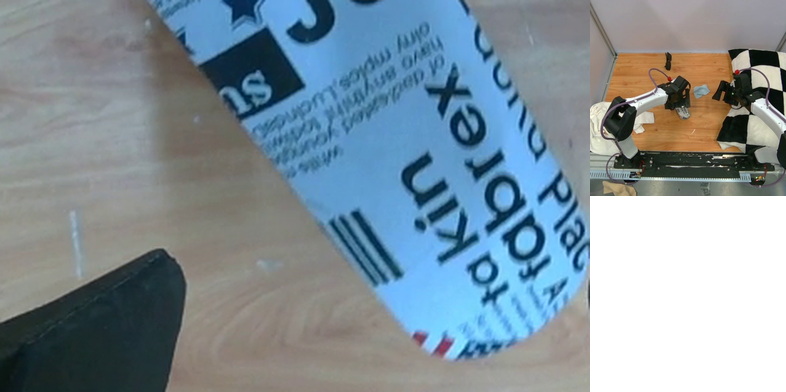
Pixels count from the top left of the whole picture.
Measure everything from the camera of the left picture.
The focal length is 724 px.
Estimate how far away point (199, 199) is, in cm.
20.9
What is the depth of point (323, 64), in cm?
16.0
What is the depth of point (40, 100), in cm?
19.2
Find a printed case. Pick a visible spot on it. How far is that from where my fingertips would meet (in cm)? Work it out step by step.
Where the fingertips would meet: at (382, 269), depth ≈ 14.9 cm
Printed case: at (358, 64), depth ≈ 16.2 cm
Ahead = object depth - fingertip depth = 16.2 - 14.9 = 1.3 cm
Right of the fingertips ≈ -0.5 cm
Down from the fingertips ≈ -4.4 cm
Straight-line distance = sqrt(ahead^2 + right^2 + down^2) = sqrt(1.3^2 + (-0.5)^2 + (-4.4)^2) = 4.6 cm
